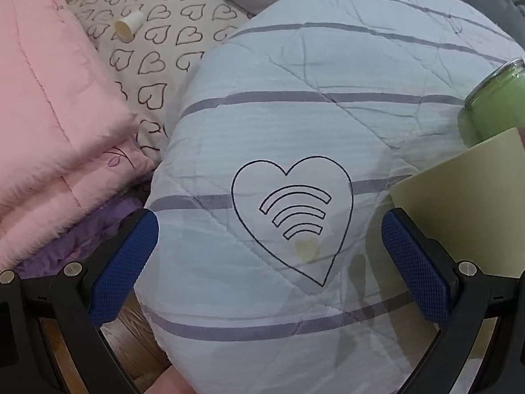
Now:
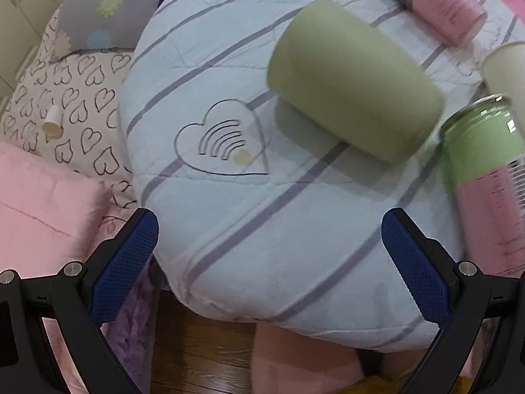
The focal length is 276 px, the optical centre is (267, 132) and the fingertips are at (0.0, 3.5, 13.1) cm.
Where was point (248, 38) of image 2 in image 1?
[388, 96]
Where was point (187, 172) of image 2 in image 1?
[229, 220]
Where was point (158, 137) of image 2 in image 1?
[221, 149]
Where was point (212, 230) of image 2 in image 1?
[216, 308]
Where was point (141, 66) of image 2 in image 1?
[249, 42]
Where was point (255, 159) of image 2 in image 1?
[319, 260]
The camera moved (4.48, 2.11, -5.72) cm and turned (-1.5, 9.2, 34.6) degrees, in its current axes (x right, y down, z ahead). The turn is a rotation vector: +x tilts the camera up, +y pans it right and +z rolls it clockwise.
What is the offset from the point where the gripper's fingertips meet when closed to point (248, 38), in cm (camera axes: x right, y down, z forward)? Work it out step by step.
Same point in image 1: (388, 96)
Lens distortion: too large to triangulate
Depth ≈ 24.4 cm
Right of the camera ≈ -1.7 cm
Down from the camera ≈ -8.6 cm
Offset = (right, down, depth) − fingertips = (-1.7, -8.6, 24.4) − (0.0, 3.5, 13.1) = (-1.7, -12.1, 11.3) cm
If I closed now, would that point be between the fingertips? no
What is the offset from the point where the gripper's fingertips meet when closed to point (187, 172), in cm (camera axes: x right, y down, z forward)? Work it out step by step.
Same point in image 1: (229, 220)
Lens distortion: small
Without the rotation = (229, 220) rotated by (1.5, -9.2, -34.6) degrees = (242, 233)
Shift in y = 233 − 172 = 61 px
Pixels from centre = 233 − 132 = 101 px
Depth = (focal length × move down − pixels from centre × move ahead) ÷ shift = (276 × 2.11 − 101 × (-5.72)) ÷ 61 = (582.36 − (-577.72)) ÷ 61 = 1160.08 ÷ 61 = 19.0 cm
Right of the camera ≈ -5.8 cm
Down from the camera ≈ 2.9 cm
Offset = (right, down, depth) − fingertips = (-5.8, 2.9, 19.0) − (0.0, 3.5, 13.1) = (-5.8, -0.6, 5.9) cm
If I closed now, would that point be between the fingertips? no
